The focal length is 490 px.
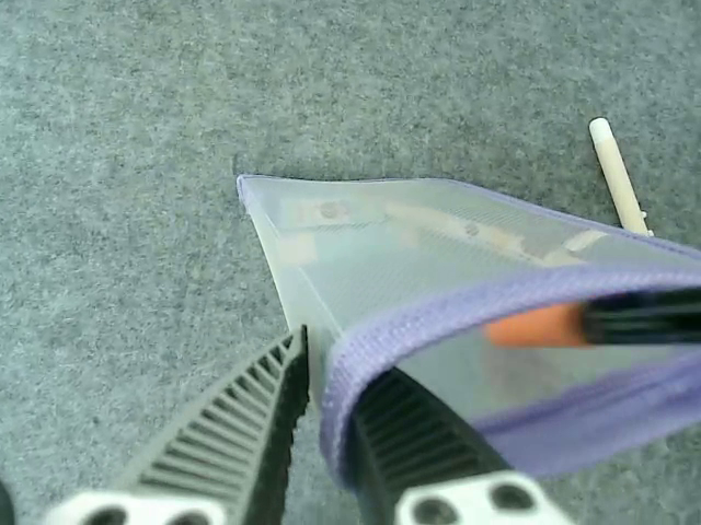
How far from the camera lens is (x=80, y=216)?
0.285 meters

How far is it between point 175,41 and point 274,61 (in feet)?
0.198

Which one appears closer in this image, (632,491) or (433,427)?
(433,427)

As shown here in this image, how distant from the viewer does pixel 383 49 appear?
314 millimetres

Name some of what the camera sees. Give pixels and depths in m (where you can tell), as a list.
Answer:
- pouch (360, 251)
- white stick (617, 174): 0.311 m
- grey tabletop (130, 131): 0.293 m

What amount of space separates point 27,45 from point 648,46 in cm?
39.5

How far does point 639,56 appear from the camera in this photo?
33.2 centimetres

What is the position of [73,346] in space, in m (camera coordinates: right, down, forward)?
(-0.154, 0.046, 0.277)

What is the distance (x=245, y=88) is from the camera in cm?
30.2

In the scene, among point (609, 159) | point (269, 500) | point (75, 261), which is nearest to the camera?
point (269, 500)

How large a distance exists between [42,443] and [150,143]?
17.8 cm

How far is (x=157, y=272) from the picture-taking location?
0.286 meters

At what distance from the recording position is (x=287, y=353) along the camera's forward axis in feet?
0.406

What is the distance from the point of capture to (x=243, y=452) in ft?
0.291

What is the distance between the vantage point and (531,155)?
31.6 centimetres

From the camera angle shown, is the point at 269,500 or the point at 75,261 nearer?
the point at 269,500

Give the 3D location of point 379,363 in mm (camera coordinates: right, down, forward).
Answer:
(6, 20, 98)

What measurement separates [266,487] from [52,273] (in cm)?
25.0
